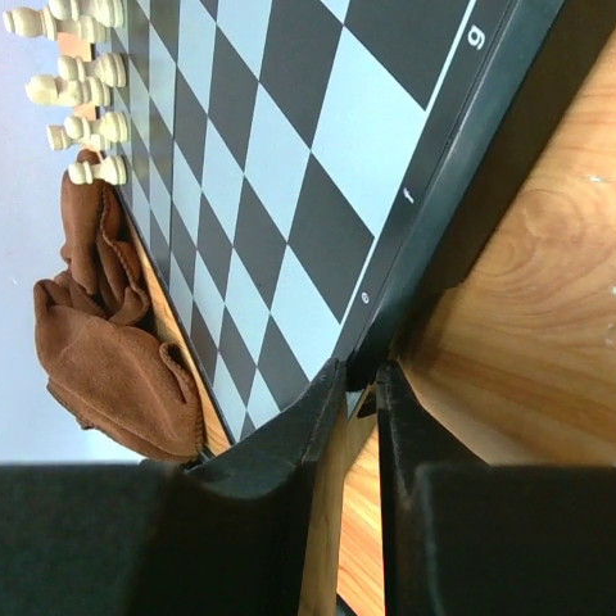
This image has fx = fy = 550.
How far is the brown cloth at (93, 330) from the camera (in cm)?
38.2
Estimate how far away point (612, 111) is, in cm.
8.9
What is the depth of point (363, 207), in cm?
13.1
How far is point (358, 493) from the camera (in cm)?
19.6
